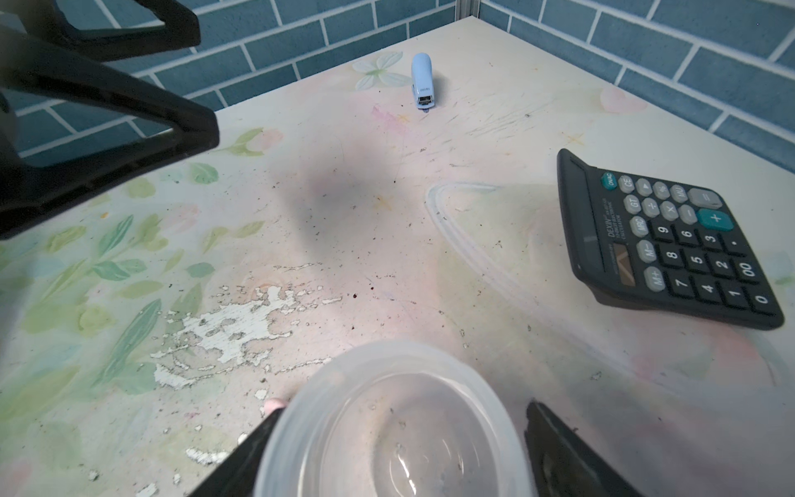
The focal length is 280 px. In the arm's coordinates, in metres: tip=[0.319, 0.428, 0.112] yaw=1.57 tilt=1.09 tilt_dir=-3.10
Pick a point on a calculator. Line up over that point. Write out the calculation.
Calculator: at (658, 245)
Where the gripper would land: (413, 442)
Gap right in the image ≈ 0.180 m
Gap up in the image ≈ 0.113 m
Image right, in the arm's axes = (cos(yaw), sin(yaw)) = (cos(1.57), sin(1.57)) = (0.001, 1.000)
Image up, in the arm's axes = (-sin(yaw), cos(yaw)) = (-1.000, 0.001)
Move = gap right × image right + gap up × image up = 0.180 × (0.001, 1.000) + 0.113 × (-1.000, 0.001) = (-0.113, 0.180) m
Target = tip + move = (0.319, 0.428) + (-0.113, 0.180) = (0.206, 0.608) m
Distance to move = √((-0.113)² + 0.180²) = 0.213 m
Lined up before moving (within 0.02 m)? 0.213 ≥ 0.02, so no
